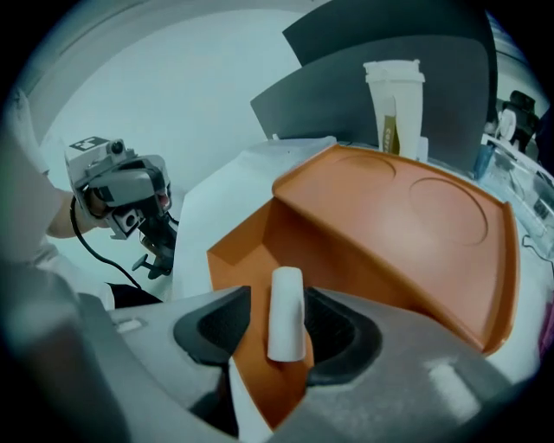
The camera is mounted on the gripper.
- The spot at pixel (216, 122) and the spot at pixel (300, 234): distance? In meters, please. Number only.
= 1.322
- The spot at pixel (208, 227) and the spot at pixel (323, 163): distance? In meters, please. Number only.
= 0.311
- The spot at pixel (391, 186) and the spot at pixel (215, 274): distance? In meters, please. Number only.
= 0.217
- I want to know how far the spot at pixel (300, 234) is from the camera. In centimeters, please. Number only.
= 18.7
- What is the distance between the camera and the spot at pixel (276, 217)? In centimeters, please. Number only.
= 19.2
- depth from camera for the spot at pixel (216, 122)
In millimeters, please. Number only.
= 940
